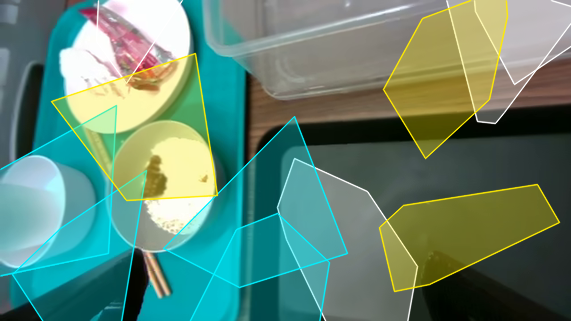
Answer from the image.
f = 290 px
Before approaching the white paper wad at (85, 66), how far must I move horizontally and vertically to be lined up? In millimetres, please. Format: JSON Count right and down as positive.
{"right_mm": -232, "down_mm": -31}
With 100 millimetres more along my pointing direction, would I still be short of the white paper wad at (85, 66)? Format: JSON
{"estimate": true}
